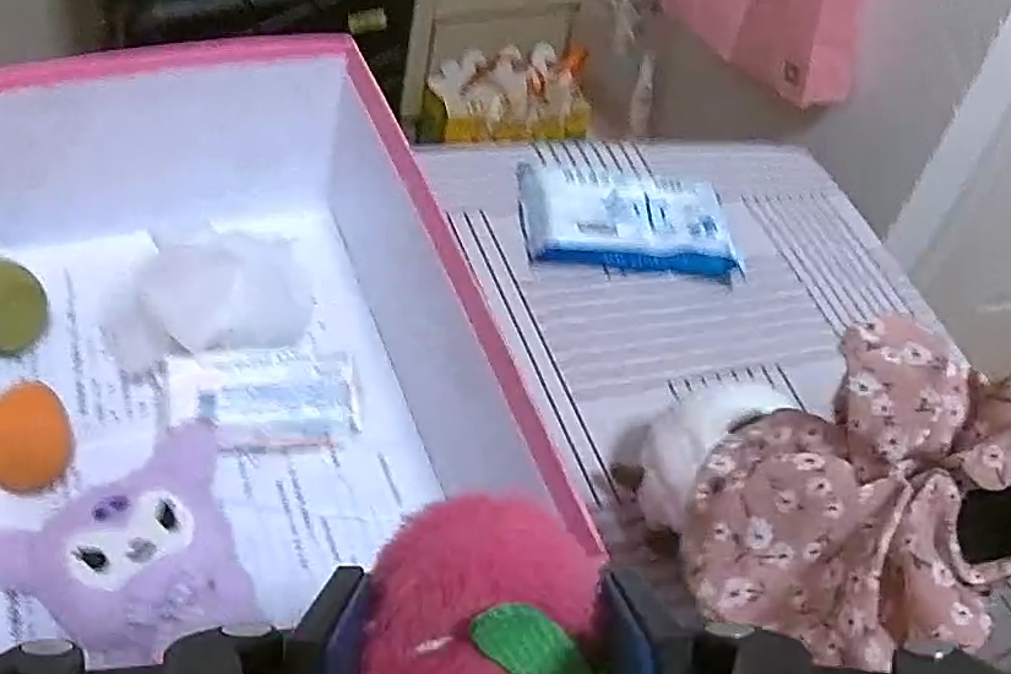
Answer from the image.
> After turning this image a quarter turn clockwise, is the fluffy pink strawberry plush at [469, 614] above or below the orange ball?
Below.
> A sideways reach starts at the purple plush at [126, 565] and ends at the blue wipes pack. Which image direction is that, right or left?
Right.
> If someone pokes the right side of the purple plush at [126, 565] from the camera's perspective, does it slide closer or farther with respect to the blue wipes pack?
Farther.
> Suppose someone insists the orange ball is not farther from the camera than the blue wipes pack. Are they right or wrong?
Right.
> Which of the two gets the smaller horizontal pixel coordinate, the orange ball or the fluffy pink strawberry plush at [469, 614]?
The orange ball.
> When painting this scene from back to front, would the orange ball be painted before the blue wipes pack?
No.
